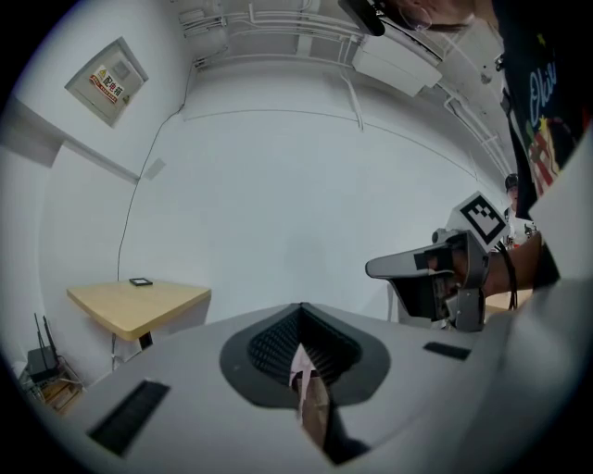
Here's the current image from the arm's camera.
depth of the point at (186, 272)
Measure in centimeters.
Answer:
74.9
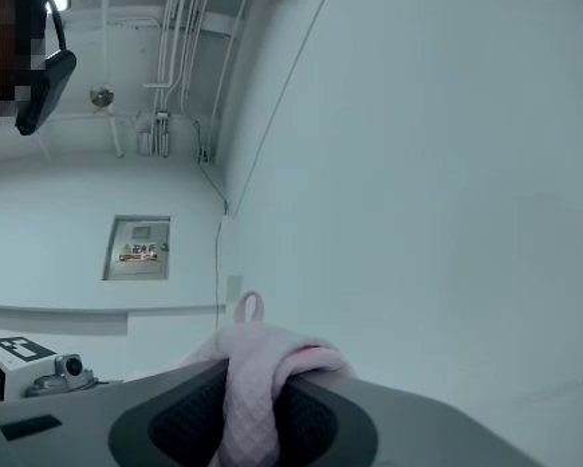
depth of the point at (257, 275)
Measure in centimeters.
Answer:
96.0
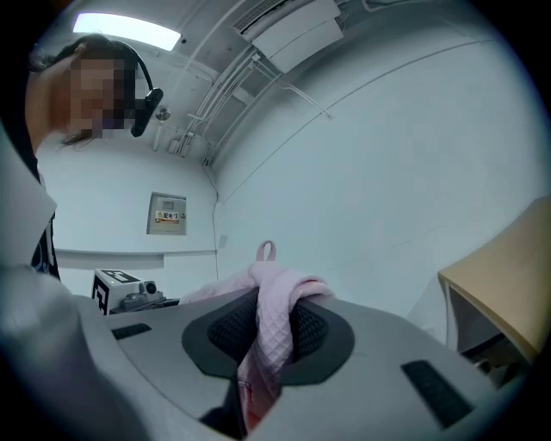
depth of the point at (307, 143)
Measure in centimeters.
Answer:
94.8
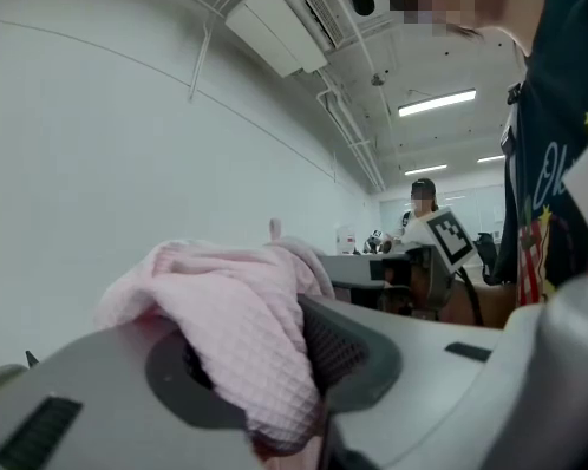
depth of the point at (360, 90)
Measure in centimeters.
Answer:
222.6
